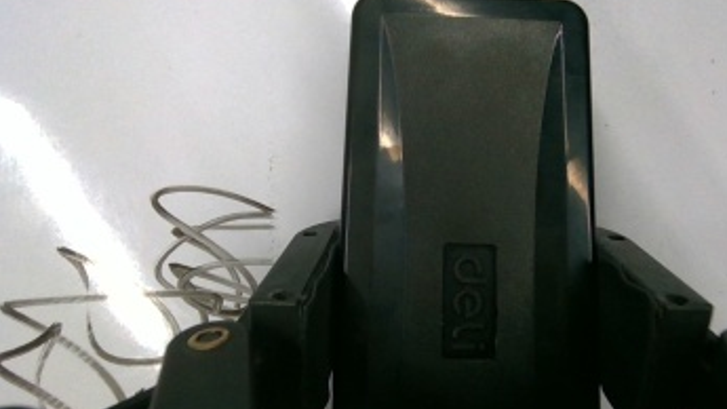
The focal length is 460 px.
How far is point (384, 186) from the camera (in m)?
0.077
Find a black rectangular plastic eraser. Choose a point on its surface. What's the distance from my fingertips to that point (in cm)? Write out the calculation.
Where the fingertips would meet: at (446, 247), depth ≈ 11.2 cm
Black rectangular plastic eraser: at (464, 363), depth ≈ 7.3 cm
Forward = object depth - fingertip depth = 7.3 - 11.2 = -3.9 cm
Right of the fingertips ≈ 0.0 cm
Down from the fingertips ≈ 1.6 cm
Distance = sqrt(forward^2 + right^2 + down^2) = sqrt((-3.9)^2 + 0.0^2 + 1.6^2) = 4.2 cm
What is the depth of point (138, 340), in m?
0.105
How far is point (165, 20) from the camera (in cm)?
11.7
